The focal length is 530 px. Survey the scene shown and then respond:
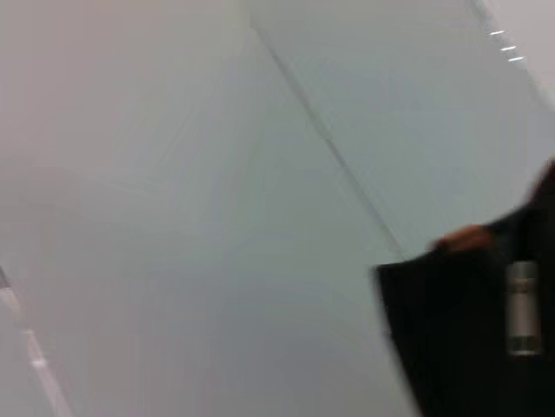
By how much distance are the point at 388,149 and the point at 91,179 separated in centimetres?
36.5

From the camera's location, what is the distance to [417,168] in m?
0.684

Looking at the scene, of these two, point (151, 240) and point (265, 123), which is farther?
point (265, 123)

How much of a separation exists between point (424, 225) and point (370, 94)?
189 millimetres

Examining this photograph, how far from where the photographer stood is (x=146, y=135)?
0.569m

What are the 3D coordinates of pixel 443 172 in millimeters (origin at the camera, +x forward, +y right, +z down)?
(697, 225, -50)

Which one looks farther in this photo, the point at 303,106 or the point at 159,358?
the point at 303,106

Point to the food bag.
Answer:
(468, 340)

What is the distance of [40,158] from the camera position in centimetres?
52.1

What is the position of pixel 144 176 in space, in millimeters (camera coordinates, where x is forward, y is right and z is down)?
(550, -132, -35)

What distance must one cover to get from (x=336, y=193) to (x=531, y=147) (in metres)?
0.341

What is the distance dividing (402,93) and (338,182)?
184mm

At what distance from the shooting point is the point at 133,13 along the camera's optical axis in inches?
24.46

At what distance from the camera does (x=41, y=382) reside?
45.2cm

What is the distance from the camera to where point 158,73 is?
60.3cm

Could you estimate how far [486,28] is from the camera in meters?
0.840

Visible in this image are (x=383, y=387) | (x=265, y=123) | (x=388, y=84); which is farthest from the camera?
(x=388, y=84)

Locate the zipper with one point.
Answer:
(522,308)

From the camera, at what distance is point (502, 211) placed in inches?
27.74
